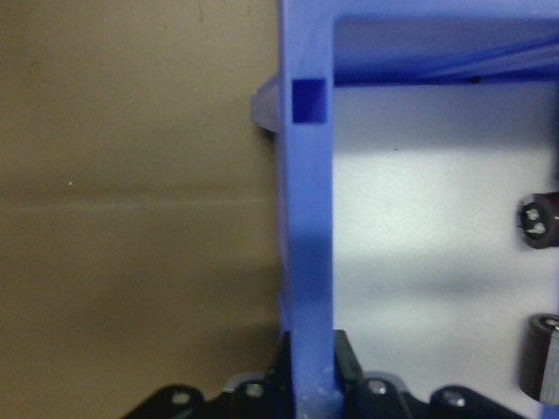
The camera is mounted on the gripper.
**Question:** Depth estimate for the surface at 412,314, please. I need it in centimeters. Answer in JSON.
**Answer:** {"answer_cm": 24.9}

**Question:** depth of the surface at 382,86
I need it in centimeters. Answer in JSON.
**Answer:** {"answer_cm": 21.9}

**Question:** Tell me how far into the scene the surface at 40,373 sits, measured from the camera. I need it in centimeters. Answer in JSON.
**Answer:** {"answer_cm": 23.7}

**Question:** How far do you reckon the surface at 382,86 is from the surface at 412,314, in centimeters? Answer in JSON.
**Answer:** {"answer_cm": 13.8}

